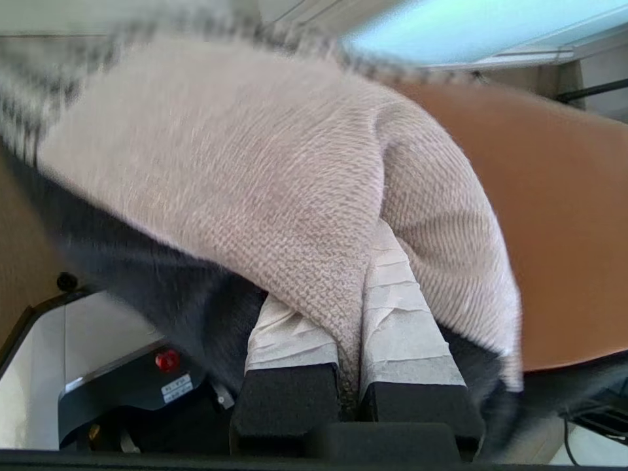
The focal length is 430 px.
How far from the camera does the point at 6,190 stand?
0.655 meters

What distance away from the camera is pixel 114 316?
1.787 ft

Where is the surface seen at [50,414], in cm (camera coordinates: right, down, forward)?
(-32.3, 21.9, 50.2)

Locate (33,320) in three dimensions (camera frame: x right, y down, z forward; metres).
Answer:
(-0.336, 0.102, 0.493)

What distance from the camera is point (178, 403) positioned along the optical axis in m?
0.587

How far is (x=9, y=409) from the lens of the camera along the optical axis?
0.470 meters

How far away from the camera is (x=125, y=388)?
551 millimetres

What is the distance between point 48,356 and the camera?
49.7 centimetres

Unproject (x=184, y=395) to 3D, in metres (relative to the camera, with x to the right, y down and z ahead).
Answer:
(-0.183, 0.227, 0.594)

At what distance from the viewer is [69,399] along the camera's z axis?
1.689 feet

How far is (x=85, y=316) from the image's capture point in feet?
1.720

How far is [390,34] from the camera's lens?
77.6 centimetres

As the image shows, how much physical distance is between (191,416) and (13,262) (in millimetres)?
377

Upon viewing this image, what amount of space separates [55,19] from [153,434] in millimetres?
601
